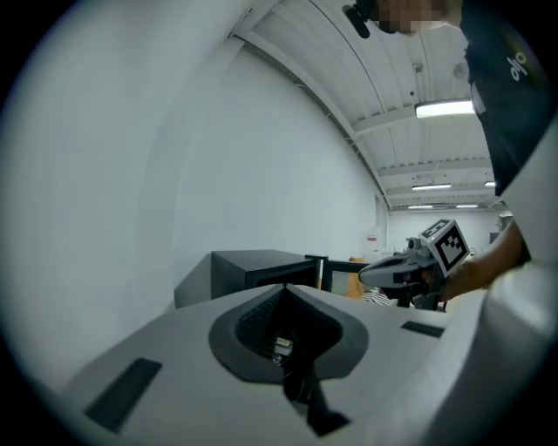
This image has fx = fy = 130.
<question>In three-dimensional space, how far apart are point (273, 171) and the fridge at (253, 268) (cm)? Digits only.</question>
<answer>68.1</answer>
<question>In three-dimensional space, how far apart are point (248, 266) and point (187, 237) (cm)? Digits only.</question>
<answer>34.2</answer>
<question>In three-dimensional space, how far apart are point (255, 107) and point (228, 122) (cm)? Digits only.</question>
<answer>28.1</answer>
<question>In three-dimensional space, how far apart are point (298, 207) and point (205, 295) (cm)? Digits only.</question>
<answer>83.7</answer>
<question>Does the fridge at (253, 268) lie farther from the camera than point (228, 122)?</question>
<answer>no</answer>
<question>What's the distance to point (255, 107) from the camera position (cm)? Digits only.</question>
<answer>73.3</answer>
